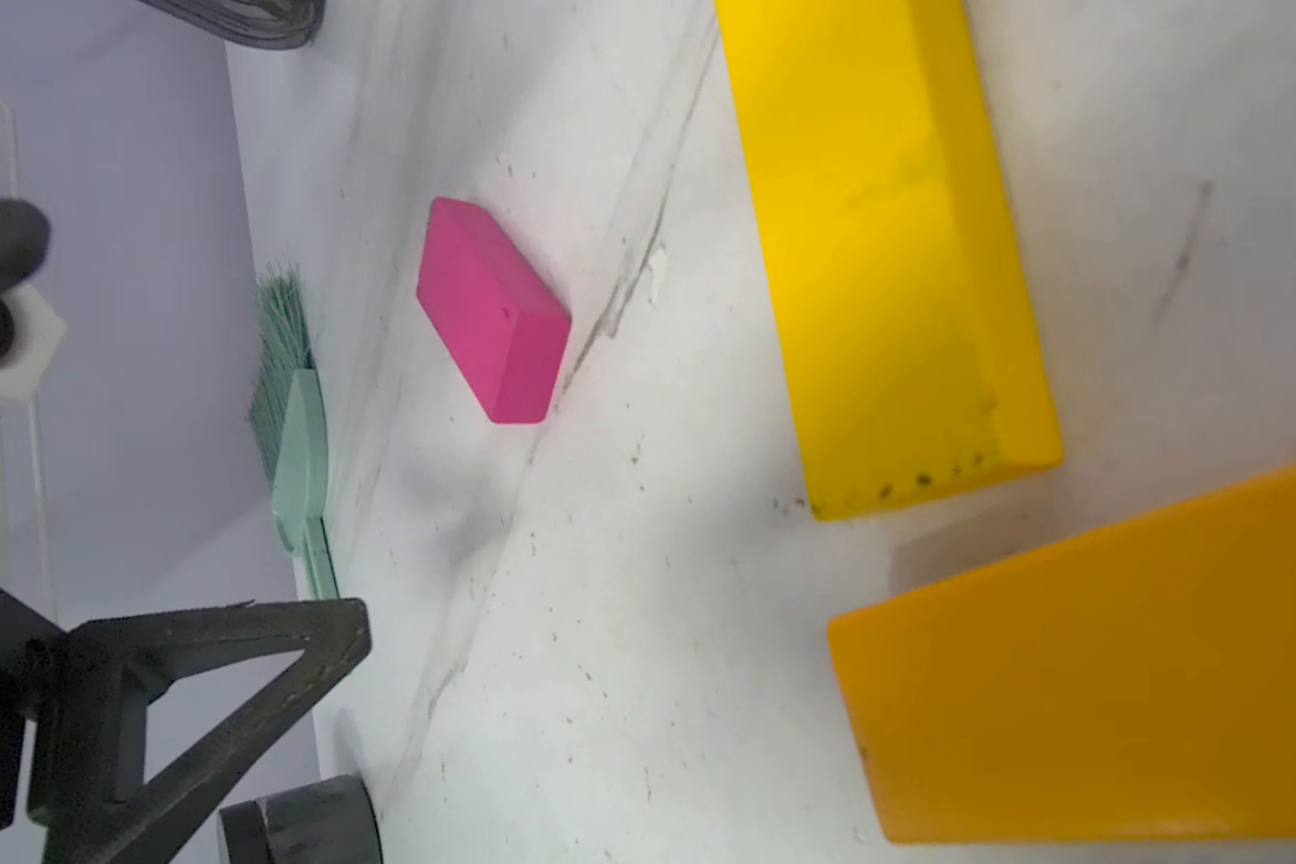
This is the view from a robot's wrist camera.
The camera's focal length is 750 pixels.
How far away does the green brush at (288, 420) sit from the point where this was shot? 39.8 centimeters
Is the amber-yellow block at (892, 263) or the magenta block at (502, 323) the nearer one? the amber-yellow block
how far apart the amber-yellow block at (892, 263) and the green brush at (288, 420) 38.7 centimeters
